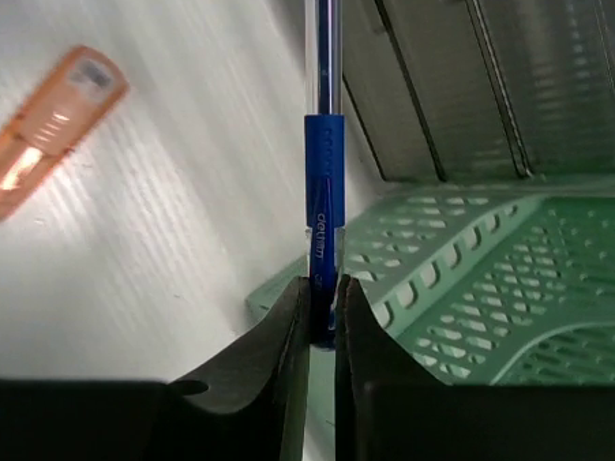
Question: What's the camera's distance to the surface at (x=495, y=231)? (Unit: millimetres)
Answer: Estimated at 385 mm.

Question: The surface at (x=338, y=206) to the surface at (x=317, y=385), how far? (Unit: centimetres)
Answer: ~16.1 cm

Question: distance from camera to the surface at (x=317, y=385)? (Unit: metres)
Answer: I'd estimate 0.274 m.

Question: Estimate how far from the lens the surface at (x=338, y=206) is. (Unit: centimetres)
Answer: 13.8 cm or so.

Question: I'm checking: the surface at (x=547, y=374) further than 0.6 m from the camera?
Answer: nope

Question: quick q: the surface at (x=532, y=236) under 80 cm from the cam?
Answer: yep

